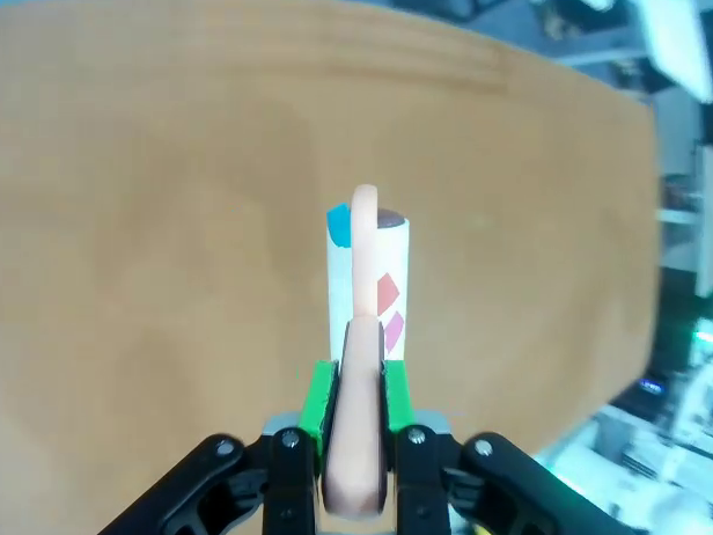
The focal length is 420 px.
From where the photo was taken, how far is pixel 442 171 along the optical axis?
0.41 meters

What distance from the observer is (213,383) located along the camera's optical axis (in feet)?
1.05

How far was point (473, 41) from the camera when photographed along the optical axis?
1.364ft

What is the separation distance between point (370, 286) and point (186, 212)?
178mm

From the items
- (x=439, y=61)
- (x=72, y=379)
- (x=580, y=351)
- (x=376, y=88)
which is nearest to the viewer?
(x=72, y=379)

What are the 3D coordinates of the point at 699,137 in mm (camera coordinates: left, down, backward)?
(-3594, -1381, -3178)

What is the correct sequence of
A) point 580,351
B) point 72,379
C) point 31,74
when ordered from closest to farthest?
point 31,74 < point 72,379 < point 580,351

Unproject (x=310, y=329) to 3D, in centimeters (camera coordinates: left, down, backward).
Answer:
(4.0, 5.4, -36.0)

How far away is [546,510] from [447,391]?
391mm

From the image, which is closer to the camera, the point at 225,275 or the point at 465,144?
the point at 225,275

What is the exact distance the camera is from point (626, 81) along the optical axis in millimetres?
2097

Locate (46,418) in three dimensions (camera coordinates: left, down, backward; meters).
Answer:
(0.244, 0.118, -0.252)

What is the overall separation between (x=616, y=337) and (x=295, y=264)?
2.119ft

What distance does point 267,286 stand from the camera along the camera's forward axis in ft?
1.10

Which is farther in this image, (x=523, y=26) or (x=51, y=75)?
(x=523, y=26)

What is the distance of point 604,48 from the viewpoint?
1.99m

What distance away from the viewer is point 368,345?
16.7 cm

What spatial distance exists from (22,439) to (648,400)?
2205 millimetres

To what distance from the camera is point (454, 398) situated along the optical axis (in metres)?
0.47

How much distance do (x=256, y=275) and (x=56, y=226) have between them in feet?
0.53

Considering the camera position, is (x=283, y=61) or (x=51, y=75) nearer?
(x=51, y=75)

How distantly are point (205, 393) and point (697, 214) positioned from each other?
1795 millimetres

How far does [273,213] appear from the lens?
0.33m
